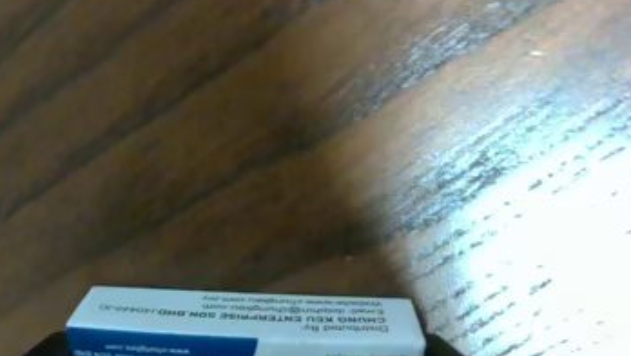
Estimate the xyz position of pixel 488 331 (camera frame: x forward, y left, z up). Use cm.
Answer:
(9.8, -2.7, -2.4)

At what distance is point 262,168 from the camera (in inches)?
3.51

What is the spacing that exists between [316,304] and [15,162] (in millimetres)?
52

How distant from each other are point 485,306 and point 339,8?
0.05 meters

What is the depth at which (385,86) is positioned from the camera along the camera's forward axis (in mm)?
86

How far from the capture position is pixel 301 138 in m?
0.09

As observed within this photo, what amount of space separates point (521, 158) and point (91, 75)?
6.4 centimetres

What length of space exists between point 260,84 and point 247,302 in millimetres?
33

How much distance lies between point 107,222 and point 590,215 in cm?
7.3

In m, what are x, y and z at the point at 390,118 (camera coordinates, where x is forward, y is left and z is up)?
(0.088, -0.011, 0.009)

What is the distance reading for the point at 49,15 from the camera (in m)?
0.08

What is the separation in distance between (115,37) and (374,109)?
39 millimetres

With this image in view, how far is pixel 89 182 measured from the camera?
89 millimetres

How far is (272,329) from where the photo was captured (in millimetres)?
84

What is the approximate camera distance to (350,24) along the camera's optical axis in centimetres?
8.3

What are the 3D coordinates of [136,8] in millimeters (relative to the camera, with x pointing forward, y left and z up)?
(82, 26, 24)

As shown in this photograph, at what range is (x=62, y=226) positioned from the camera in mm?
91

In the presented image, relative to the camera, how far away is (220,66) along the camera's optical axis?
0.277 ft
